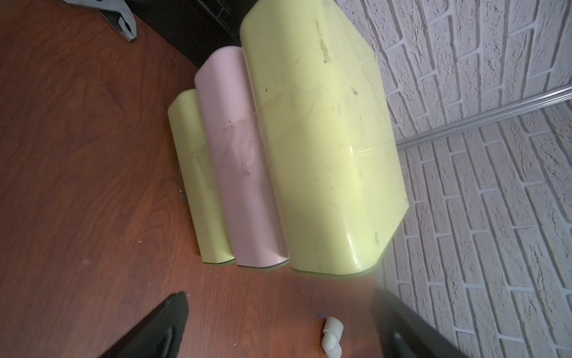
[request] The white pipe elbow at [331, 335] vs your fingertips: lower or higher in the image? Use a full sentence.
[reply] In the image, the white pipe elbow at [331, 335] appears lower than the fingertips.
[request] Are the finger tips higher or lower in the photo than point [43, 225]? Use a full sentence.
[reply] The finger tips are lower in the photo.
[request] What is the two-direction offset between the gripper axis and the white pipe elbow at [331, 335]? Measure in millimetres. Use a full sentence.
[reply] To center the white pipe elbow at [331, 335] on the tool axis, the gripper moves 101 mm right and 364 mm down.
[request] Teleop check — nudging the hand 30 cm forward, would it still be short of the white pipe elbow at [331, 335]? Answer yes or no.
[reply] No
